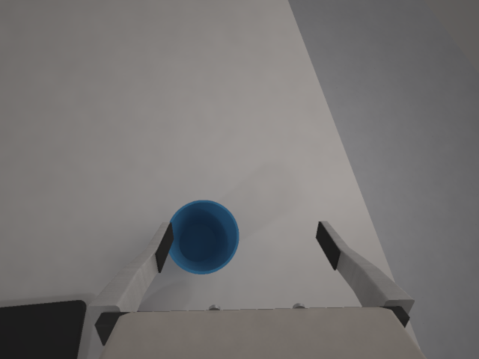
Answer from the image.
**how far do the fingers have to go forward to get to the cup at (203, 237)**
Something like 13.1 centimeters.

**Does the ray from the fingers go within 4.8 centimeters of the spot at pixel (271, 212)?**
Nope.

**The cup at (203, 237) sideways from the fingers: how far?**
It's 5.4 centimeters left.

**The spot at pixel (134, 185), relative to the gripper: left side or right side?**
That's left.

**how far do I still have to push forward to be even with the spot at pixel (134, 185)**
I'd say 17.0 centimeters.

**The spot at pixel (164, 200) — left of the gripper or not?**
Yep.

